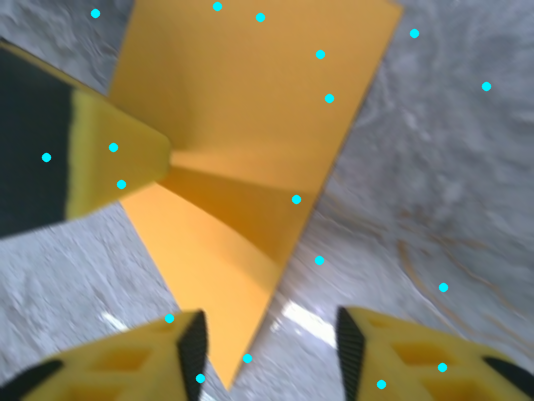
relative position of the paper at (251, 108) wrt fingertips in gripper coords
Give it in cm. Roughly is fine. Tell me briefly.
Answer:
Shift 1 centimetre left, 5 centimetres up and 7 centimetres forward.
